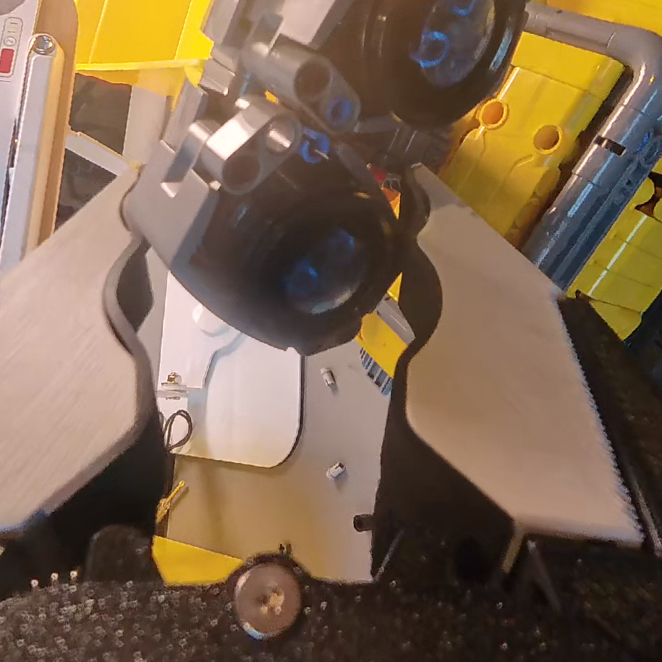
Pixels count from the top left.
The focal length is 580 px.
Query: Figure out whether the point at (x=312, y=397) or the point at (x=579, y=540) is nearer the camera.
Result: The point at (x=579, y=540)
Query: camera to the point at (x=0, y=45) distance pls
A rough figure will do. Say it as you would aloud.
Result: Twenty-seven centimetres
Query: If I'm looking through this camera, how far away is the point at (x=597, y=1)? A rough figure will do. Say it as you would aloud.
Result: Thirteen centimetres
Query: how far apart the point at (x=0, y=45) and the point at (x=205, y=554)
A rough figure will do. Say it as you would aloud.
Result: Thirty-one centimetres
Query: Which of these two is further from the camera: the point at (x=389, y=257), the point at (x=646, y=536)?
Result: The point at (x=389, y=257)
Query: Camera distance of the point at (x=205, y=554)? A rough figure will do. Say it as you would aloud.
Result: Thirty-six centimetres
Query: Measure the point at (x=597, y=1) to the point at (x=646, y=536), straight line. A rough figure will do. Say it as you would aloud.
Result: Twelve centimetres
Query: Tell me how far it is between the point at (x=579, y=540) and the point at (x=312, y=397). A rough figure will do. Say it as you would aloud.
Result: Twenty-eight centimetres
